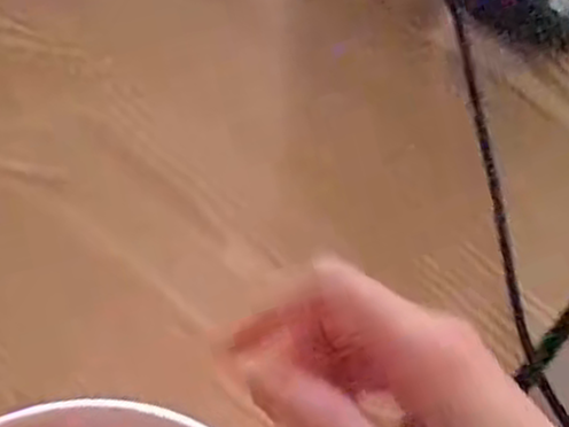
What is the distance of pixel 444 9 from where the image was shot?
1.536ft

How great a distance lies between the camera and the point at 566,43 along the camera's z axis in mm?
473

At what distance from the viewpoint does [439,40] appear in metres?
0.467

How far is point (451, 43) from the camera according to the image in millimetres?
464

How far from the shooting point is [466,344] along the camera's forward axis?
282mm

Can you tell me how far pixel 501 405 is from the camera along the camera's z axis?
283 millimetres

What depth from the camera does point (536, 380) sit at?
416 mm

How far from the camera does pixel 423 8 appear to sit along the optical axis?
475 mm
